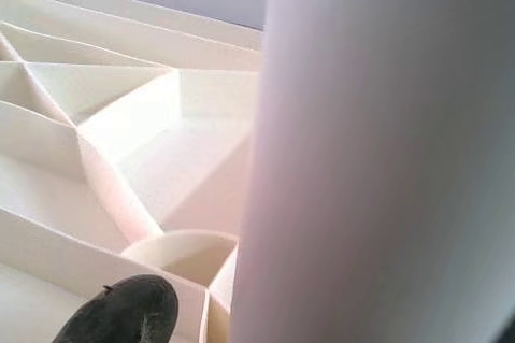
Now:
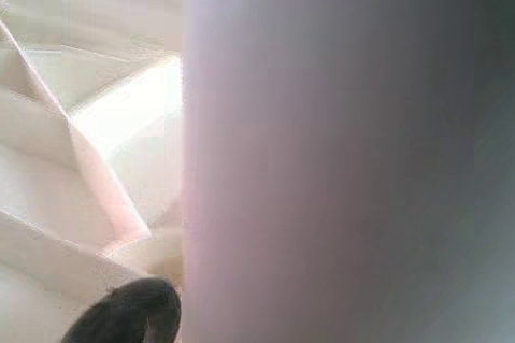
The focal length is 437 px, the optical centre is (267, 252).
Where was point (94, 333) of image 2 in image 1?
on the gripper
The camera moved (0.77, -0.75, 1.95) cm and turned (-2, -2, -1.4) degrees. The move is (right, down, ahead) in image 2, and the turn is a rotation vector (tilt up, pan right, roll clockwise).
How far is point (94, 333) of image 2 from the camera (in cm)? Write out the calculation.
Same point in image 1: it moves with the camera, so can't triangulate
Depth by eye ≈ 6.8 cm
